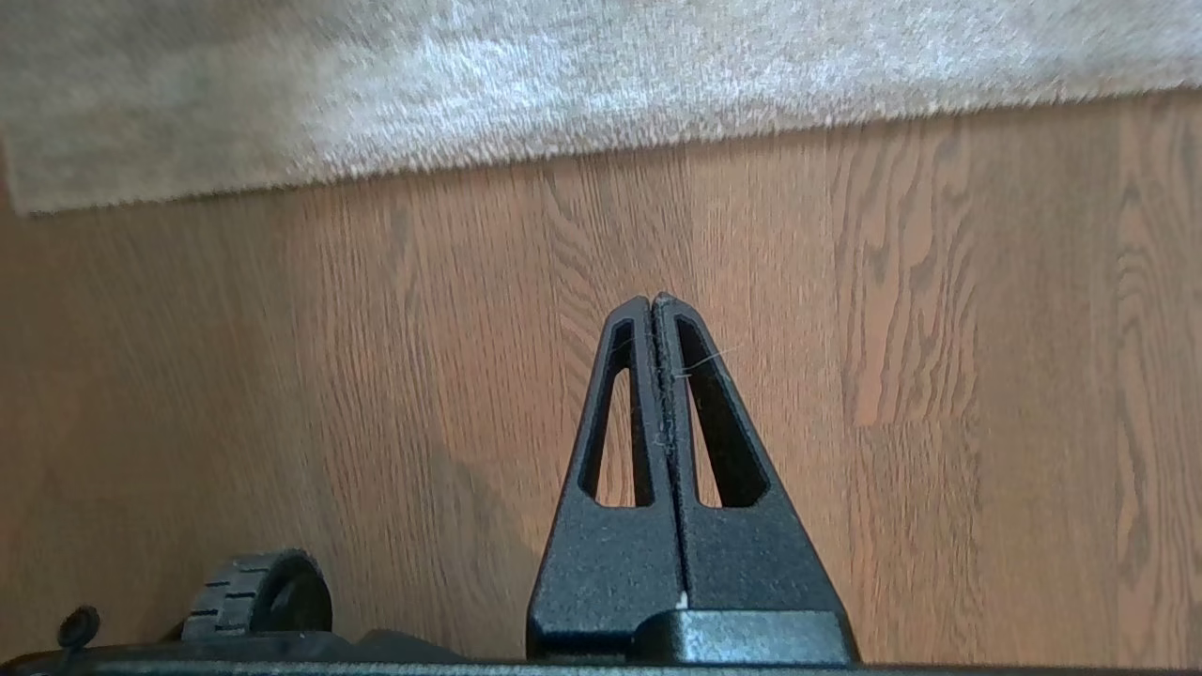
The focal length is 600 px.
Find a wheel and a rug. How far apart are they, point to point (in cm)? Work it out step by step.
Wheel: pixel (265, 594), depth: about 49.1 cm
Rug: pixel (177, 97), depth: about 52.4 cm
Gap across the image: about 43.2 cm
Depth gap = 52.4 - 49.1 = 3.3 cm
Straight-line distance = sqrt(gap across the image^2 + depth gap^2) = sqrt(43.2^2 + 3.3^2) = 43.3 cm
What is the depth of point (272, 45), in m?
0.518
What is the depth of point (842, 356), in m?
0.544
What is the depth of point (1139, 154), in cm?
52.2
